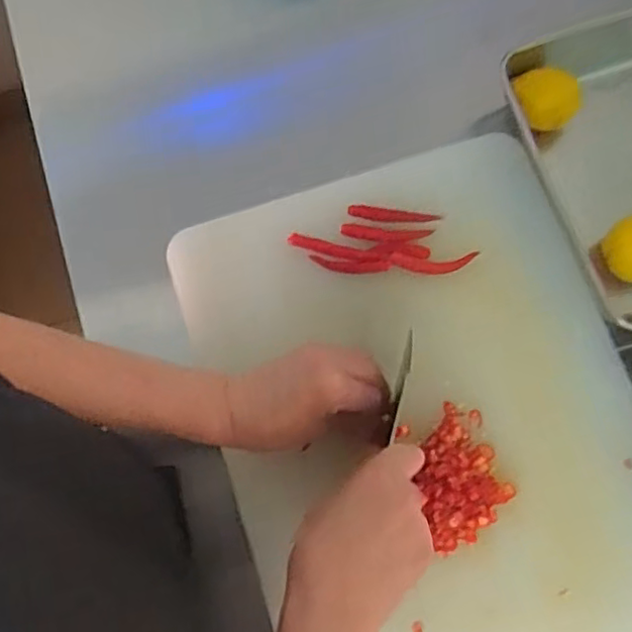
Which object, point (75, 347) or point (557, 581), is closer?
point (75, 347)

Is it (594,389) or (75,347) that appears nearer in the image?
(75,347)

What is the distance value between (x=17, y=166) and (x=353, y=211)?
3.976 feet

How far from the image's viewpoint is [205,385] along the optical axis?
1.371ft

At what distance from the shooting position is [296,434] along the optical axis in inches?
16.99

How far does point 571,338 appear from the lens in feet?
1.663

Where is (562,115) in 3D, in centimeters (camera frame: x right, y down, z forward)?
(21.1, -17.1, 54.8)

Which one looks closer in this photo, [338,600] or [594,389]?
[338,600]

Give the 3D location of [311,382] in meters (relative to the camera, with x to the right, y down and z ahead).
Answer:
(-0.003, 0.043, 0.415)

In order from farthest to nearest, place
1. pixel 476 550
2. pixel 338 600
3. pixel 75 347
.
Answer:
pixel 476 550
pixel 75 347
pixel 338 600

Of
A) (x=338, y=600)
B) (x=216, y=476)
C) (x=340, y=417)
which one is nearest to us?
(x=338, y=600)

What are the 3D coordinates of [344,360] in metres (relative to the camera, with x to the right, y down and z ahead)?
(0.019, 0.030, 0.433)

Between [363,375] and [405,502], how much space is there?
9.2 cm

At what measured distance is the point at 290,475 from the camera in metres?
0.533

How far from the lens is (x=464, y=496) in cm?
47.0

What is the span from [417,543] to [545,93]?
1.257 feet

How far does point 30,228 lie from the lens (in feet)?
5.064

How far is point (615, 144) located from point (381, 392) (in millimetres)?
328

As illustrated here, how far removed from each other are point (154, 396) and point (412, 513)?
173mm

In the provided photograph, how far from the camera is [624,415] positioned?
49.3 centimetres

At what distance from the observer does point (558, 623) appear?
460 mm

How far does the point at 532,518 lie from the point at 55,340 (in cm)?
36.9

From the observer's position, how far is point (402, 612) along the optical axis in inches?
19.20
